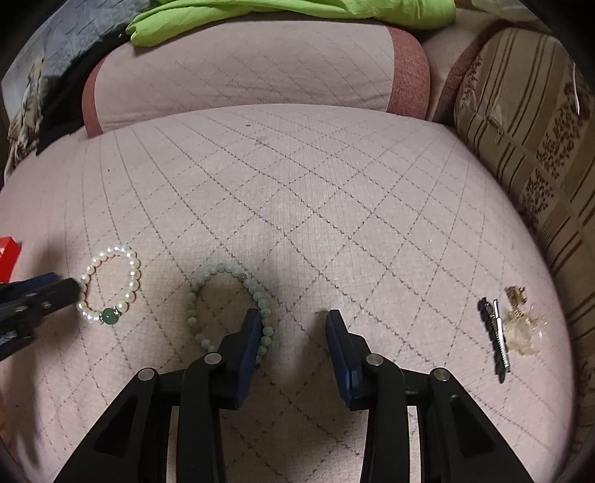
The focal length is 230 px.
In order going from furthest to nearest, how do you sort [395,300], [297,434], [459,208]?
1. [459,208]
2. [395,300]
3. [297,434]

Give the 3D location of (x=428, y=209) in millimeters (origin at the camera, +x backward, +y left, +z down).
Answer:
(-179, -123, -42)

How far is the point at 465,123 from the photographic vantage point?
0.282m

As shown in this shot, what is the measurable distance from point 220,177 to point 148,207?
0.238ft

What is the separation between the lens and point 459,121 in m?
0.298

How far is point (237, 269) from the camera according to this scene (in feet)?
0.467

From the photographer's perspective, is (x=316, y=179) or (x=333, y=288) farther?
(x=316, y=179)

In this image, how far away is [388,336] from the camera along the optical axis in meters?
0.120

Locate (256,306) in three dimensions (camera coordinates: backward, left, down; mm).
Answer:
(-130, 22, 29)

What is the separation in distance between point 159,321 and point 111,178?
0.207 metres

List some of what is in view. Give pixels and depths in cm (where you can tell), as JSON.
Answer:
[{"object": "dark hair clip", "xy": [497, 338]}, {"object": "bolster", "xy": [242, 71], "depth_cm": 29.0}, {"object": "small gold trinket", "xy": [519, 297]}, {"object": "striped cushion", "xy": [539, 130]}, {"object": "pale green bead bracelet", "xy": [219, 269]}]

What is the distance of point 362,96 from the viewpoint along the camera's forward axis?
0.326 metres

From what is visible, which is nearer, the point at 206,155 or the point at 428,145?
the point at 206,155

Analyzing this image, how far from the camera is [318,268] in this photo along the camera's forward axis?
14.3 cm

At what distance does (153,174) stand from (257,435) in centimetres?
24.8

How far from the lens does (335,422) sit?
0.306 ft

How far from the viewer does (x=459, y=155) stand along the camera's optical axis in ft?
0.860

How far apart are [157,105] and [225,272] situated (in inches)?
16.50
